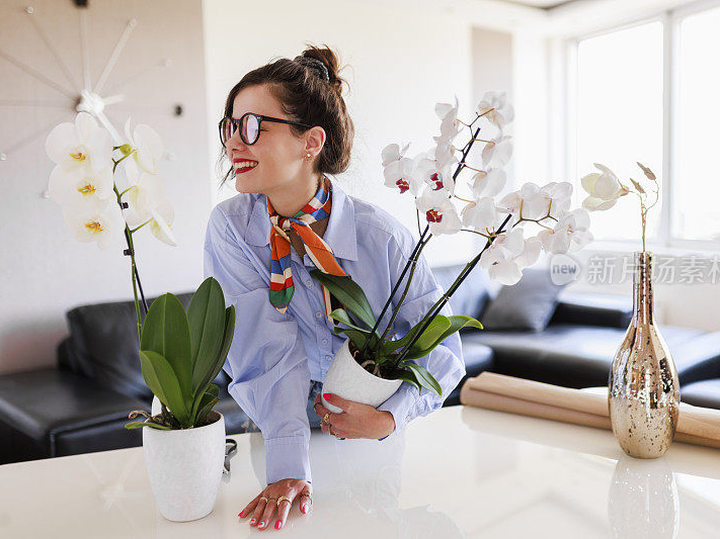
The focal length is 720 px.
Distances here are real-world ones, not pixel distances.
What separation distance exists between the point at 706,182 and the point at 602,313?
4.68ft

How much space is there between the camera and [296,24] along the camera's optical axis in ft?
14.5

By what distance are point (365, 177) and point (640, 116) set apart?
92.1 inches

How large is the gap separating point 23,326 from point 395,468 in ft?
9.59

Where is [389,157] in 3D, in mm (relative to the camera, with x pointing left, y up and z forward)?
(-41, 156, 995)

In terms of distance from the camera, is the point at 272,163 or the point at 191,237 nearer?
the point at 272,163

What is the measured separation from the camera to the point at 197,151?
4028mm

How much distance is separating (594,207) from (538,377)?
2985 millimetres

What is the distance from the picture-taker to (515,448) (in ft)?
4.09

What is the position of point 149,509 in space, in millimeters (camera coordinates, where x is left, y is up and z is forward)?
(299, -341, 1026)

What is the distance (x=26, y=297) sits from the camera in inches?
139

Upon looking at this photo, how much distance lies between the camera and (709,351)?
3.58 meters

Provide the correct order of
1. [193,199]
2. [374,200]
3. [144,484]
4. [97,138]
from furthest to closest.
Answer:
1. [374,200]
2. [193,199]
3. [144,484]
4. [97,138]

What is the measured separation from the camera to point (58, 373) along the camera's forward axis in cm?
343

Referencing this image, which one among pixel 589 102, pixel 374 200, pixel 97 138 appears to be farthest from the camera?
pixel 589 102

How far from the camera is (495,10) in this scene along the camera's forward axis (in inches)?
200

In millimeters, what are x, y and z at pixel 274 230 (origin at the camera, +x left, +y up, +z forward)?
(151, 70, 1276)

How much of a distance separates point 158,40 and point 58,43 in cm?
52

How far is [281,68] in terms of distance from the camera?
129 centimetres

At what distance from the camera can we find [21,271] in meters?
3.51

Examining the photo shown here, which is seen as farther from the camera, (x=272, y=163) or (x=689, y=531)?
(x=272, y=163)

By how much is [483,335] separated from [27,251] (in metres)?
2.61

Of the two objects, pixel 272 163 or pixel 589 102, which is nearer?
pixel 272 163
